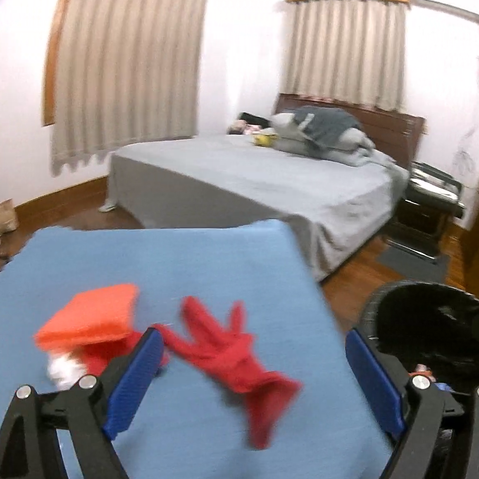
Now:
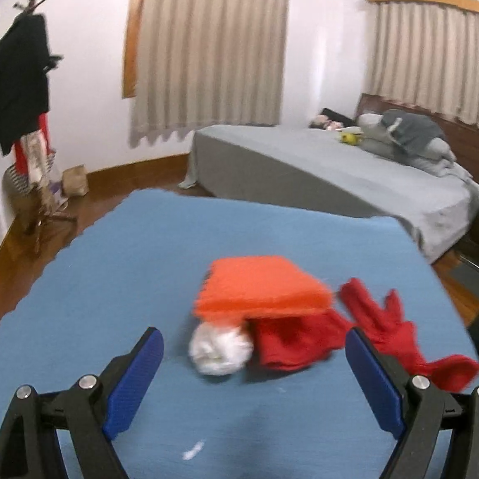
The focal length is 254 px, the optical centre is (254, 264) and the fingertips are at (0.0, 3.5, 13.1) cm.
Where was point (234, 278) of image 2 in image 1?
[67, 310]
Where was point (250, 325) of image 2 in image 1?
[84, 349]
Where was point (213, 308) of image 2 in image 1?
[44, 340]
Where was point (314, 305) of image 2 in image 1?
[113, 331]
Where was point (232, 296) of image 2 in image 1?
[54, 329]
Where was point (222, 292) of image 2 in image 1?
[50, 324]
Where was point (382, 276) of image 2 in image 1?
[237, 286]
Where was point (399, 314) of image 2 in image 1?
[238, 326]
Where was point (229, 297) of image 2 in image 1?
[51, 330]
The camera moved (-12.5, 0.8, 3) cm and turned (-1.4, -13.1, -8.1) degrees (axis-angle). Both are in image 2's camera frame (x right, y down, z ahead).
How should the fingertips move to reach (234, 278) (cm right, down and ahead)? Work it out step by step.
Same point in image 1: (67, 310)
Lens distortion: too large to triangulate
Depth by eye ~ 21.7 cm
Right of the camera = (x - centre x) * depth / focal length = (234 - 254) * 21.7 / 254 = -1.7 cm
Down from the camera = (y - centre y) * depth / focal length = (278 - 264) * 21.7 / 254 = 1.2 cm
From the fingertips = (right, down, depth) - fingertips = (-1.7, 1.2, 21.7) - (0.0, 3.5, 13.1) = (-1.7, -2.3, 8.6) cm
Would the fingertips close on that exact spot? no
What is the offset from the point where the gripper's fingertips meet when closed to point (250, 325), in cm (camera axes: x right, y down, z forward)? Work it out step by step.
Same point in image 1: (84, 349)
Lens distortion: too large to triangulate
Depth by eye ~ 19.9 cm
Right of the camera = (x - centre x) * depth / focal length = (250 - 254) * 19.9 / 254 = -0.3 cm
Down from the camera = (y - centre y) * depth / focal length = (325 - 264) * 19.9 / 254 = 4.8 cm
From the fingertips = (right, down, depth) - fingertips = (-0.3, 4.8, 19.9) - (0.0, 3.5, 13.1) = (-0.3, 1.3, 6.8) cm
Would the fingertips close on that exact spot? no
